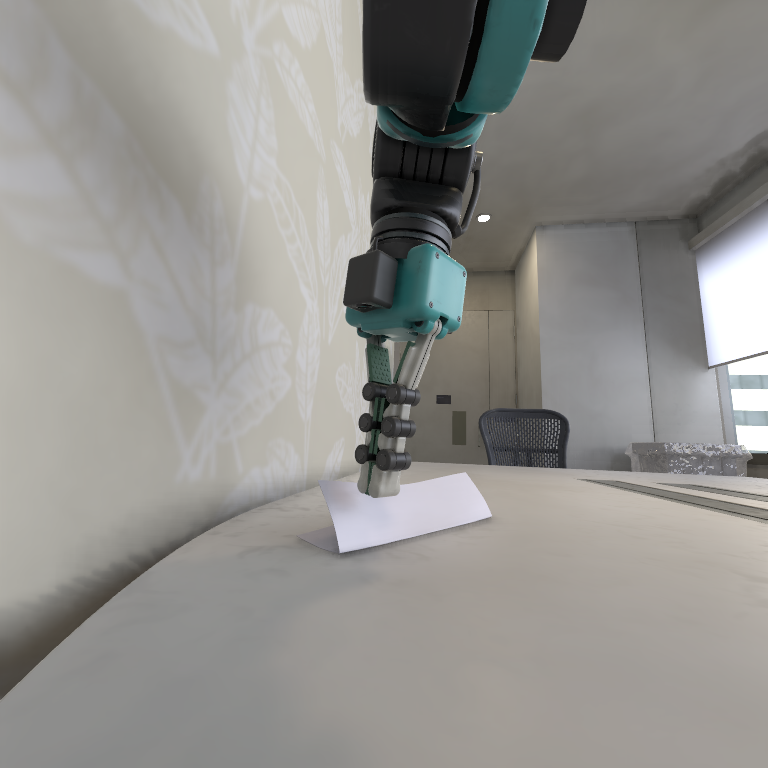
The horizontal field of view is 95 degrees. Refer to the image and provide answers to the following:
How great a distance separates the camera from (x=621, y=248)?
286.9cm

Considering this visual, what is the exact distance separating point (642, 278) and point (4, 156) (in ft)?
11.590

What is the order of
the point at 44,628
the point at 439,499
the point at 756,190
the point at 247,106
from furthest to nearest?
the point at 756,190, the point at 247,106, the point at 439,499, the point at 44,628

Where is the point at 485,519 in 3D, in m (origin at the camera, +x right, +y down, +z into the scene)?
(0.111, 0.148, 0.385)

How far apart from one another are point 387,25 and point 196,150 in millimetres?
226

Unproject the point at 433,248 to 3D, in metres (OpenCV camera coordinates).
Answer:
(0.033, -0.090, 0.235)

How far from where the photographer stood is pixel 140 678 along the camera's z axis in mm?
113

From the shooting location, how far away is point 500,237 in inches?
125.68

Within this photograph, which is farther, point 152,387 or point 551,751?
point 152,387

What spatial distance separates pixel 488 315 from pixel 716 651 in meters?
3.830

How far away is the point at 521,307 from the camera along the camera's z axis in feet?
11.334

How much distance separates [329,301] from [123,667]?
25.18 inches

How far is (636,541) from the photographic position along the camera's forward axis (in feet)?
1.030

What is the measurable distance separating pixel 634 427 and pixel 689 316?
972 mm

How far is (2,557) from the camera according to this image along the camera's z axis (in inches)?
6.87

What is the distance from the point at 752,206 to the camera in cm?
227.7

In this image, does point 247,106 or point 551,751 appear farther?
point 247,106

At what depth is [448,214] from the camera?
10.16 inches

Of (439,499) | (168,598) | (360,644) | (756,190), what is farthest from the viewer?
(756,190)

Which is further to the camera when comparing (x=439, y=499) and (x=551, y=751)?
(x=439, y=499)

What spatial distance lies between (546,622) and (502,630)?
0.080 feet

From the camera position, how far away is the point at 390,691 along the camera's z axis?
0.365 ft

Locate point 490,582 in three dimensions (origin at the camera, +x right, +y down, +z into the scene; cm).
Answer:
(6.2, 11.5, 20.5)
